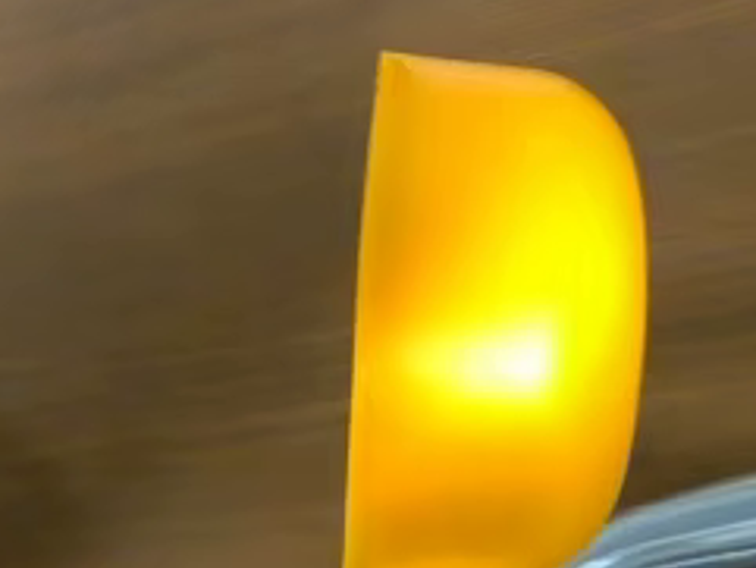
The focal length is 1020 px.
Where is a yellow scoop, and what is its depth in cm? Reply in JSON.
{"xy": [506, 243], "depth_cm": 9.6}
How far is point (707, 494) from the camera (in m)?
0.177
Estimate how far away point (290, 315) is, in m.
0.300
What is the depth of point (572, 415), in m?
0.098
